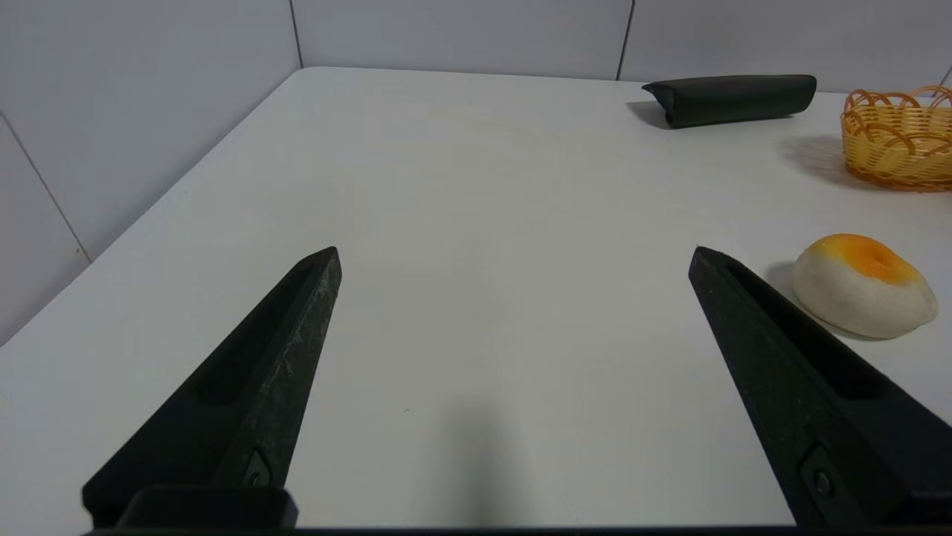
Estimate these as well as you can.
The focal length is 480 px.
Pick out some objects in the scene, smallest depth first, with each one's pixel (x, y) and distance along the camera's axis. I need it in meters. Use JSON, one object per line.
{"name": "white bread bun", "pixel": [857, 284], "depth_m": 0.255}
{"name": "yellow wicker basket", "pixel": [890, 141], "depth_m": 0.382}
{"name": "black pouch", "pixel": [689, 102], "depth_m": 0.469}

